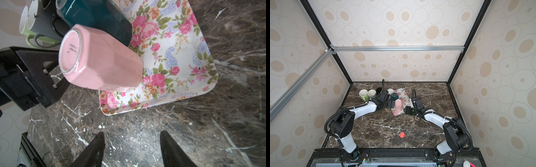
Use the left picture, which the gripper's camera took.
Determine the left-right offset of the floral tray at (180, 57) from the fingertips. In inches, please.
3.1 in right
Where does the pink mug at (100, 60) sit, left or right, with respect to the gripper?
left
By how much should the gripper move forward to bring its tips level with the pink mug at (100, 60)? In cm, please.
4.3 cm
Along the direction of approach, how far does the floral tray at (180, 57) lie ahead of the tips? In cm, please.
8.9 cm
